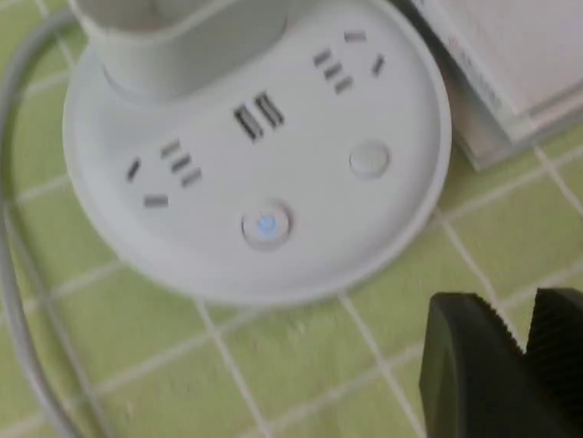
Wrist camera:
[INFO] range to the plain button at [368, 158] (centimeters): 23.3
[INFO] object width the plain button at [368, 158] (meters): 0.013
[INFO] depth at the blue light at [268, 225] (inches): 8.9
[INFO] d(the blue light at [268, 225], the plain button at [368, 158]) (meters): 0.041
